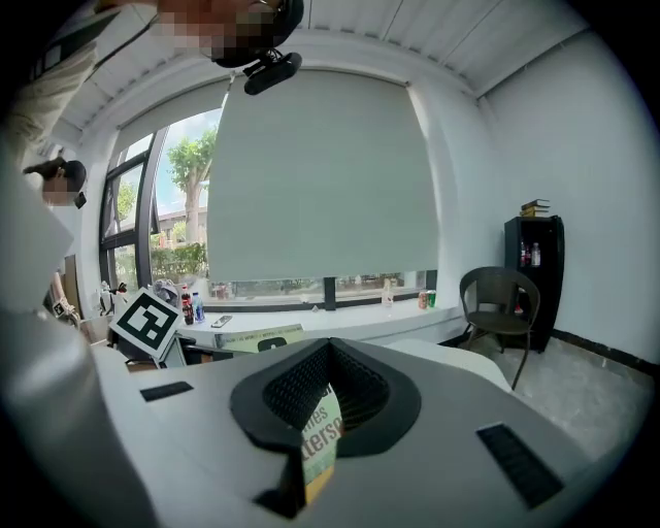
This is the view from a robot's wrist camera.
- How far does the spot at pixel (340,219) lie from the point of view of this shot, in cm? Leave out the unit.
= 98.2
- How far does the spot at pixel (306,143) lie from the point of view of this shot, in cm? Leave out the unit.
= 91.2
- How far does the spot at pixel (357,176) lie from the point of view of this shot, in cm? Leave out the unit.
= 97.4
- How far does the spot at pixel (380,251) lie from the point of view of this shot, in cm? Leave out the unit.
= 103.2
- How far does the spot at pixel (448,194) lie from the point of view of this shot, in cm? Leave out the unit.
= 94.9
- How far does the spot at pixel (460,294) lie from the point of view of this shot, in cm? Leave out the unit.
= 81.2
